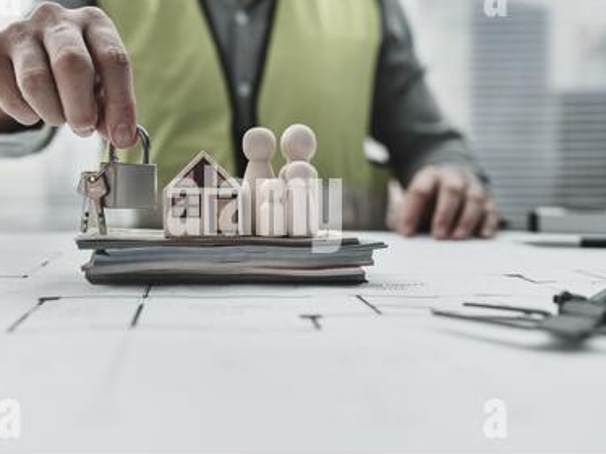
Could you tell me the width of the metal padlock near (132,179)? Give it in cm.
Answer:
3.0
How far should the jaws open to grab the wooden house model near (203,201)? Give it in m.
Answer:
0.045
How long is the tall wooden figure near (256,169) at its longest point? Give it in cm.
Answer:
6.0
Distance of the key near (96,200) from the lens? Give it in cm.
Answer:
59.8
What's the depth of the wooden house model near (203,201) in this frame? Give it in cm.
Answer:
59.4
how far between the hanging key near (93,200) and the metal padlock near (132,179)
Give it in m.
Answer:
0.025
